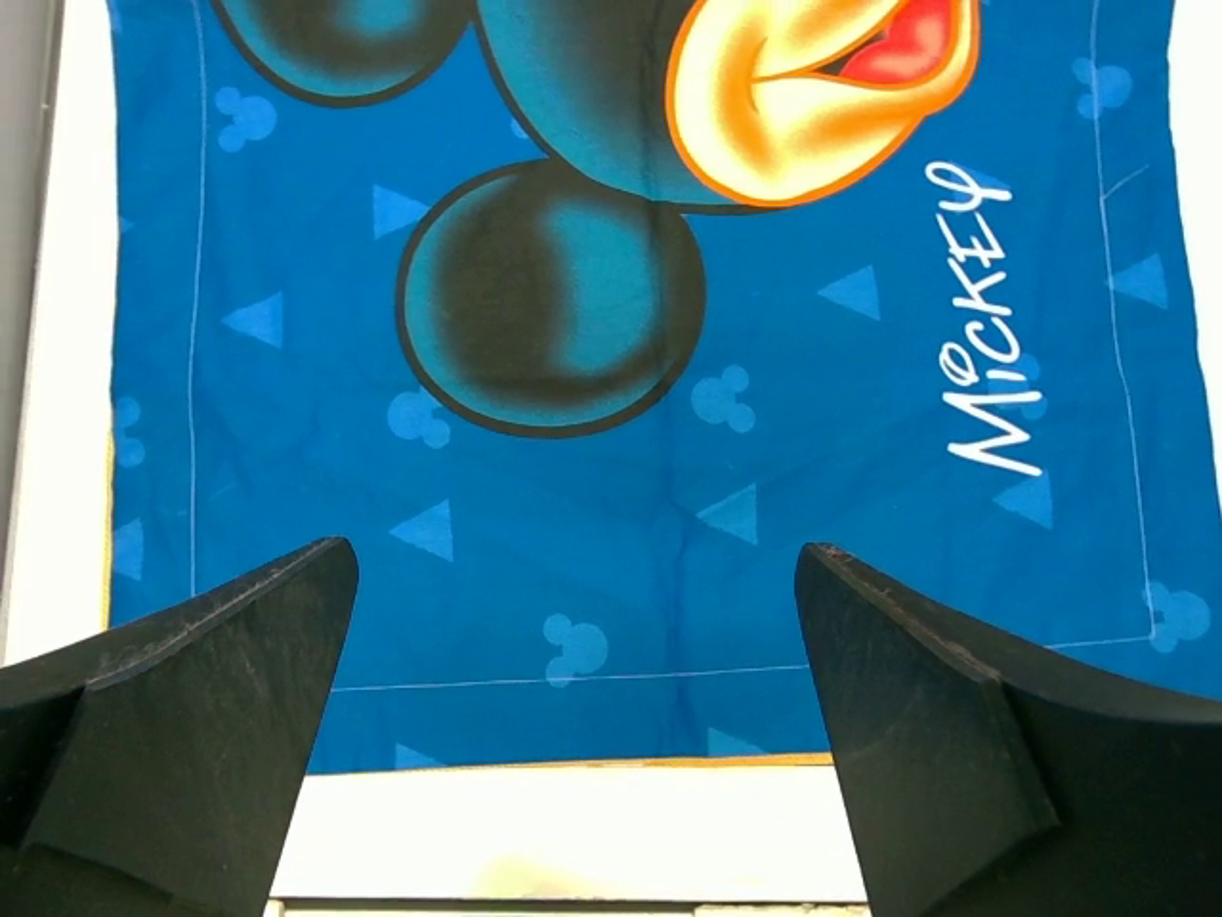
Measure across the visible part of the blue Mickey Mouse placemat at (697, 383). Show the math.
Actual size ≈ 57.4 cm
Endpoints: (112, 386), (1201, 382)
Apparent size = √((1201 − 112)² + (386 − 382)²) = 1089 px
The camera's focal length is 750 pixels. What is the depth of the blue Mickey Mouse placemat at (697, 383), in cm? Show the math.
Distance = focal length × actual size / apparent size = 750 × 57.4 / 1089 = 39.5 cm
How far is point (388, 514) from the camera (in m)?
0.379
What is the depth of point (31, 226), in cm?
43.9
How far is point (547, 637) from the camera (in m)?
0.375
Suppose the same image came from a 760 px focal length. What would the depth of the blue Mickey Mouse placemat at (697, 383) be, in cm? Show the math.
Distance = focal length × actual size / apparent size = 760 × 57.4 / 1089 = 40.1 cm
